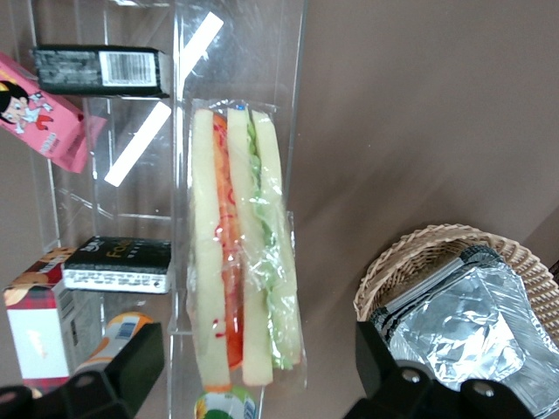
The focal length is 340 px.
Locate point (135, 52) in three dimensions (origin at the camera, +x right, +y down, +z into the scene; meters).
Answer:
(-0.091, -0.097, 0.205)

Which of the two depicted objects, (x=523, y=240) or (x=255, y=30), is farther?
(x=523, y=240)

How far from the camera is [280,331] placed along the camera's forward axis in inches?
5.92

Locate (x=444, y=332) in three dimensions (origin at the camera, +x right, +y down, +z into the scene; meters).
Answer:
(0.192, 0.147, 0.400)

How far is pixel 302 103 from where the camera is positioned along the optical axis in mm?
355

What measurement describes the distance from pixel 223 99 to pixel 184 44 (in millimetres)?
64

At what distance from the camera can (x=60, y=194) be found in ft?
1.208

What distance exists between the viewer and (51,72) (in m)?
0.202

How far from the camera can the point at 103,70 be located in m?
0.205

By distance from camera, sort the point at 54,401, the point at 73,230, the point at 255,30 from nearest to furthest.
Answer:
the point at 54,401
the point at 255,30
the point at 73,230

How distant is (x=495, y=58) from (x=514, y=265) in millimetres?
230

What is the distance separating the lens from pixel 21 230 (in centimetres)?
37.8

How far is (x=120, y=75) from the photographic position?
8.14 inches

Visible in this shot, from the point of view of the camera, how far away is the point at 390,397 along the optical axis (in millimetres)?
86

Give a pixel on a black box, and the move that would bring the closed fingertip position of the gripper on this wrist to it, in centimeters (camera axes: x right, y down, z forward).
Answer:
[100, 72], offset (-10.3, -13.8, 5.0)

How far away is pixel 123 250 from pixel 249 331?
6.49 inches

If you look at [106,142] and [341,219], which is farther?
[341,219]
